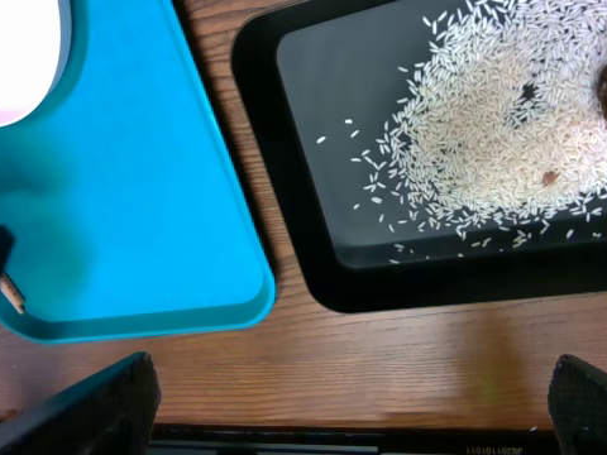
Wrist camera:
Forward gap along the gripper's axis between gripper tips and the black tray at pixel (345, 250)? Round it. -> The black tray at pixel (345, 250): 20 cm.
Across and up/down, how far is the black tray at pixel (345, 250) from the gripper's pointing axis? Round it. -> You'd move 1 cm to the left and 7 cm down.
